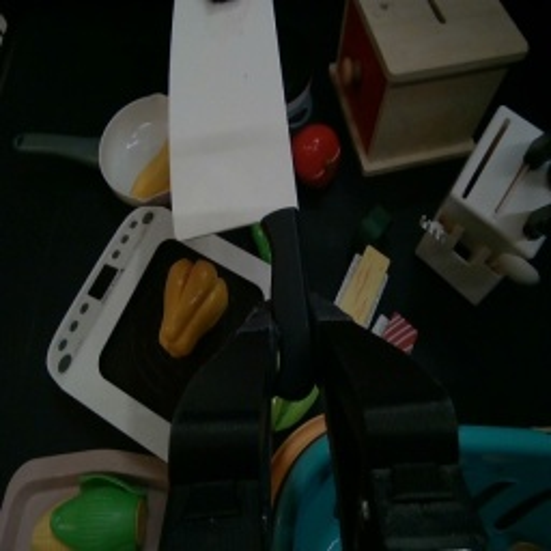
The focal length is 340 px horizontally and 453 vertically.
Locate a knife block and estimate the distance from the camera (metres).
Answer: (493, 205), 0.264 m
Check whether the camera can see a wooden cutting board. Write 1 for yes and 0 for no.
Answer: 0
